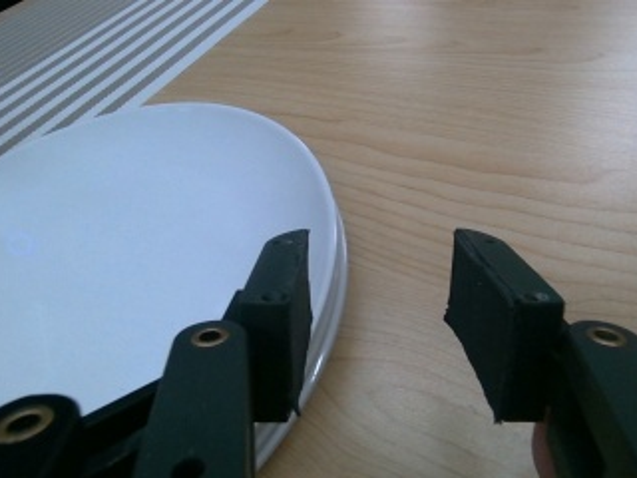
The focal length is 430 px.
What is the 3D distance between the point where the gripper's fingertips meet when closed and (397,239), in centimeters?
6.9

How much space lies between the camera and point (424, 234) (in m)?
0.176

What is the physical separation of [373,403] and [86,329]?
116 millimetres

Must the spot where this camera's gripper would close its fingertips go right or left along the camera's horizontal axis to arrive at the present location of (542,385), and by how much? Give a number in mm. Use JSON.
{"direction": "right", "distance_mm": 23}

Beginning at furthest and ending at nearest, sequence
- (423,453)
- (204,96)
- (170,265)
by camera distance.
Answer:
(204,96)
(170,265)
(423,453)

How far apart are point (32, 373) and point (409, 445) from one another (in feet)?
0.450

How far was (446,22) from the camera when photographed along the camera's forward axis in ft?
0.946

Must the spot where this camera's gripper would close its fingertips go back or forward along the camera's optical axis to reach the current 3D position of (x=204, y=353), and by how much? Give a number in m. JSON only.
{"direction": "back", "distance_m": 0.047}

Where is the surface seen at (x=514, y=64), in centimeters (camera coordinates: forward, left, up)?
(24.1, -11.3, 10.0)

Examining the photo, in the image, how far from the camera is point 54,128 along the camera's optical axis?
0.296m

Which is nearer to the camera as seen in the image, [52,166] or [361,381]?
[361,381]

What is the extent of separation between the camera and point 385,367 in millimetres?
144

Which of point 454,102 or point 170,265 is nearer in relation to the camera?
point 170,265

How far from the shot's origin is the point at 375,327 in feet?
0.506

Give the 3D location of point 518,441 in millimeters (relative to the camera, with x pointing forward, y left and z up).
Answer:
(121, -58, -59)

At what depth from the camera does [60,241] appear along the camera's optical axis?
8.16 inches

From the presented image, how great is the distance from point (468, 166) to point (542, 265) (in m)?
0.061

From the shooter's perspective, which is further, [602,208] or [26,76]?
[26,76]

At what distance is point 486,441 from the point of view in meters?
0.123

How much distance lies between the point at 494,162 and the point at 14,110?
333 mm

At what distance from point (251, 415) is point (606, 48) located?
27.9cm

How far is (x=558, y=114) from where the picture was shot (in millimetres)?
206

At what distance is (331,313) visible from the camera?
0.405 ft

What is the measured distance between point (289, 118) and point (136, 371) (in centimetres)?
15.7

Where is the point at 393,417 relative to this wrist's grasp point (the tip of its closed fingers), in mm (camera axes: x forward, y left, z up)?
(22, -7, -49)

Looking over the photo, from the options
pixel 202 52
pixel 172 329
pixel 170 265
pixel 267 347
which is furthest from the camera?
pixel 202 52

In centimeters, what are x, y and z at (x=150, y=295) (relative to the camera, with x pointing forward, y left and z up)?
(17.9, 6.8, -2.3)
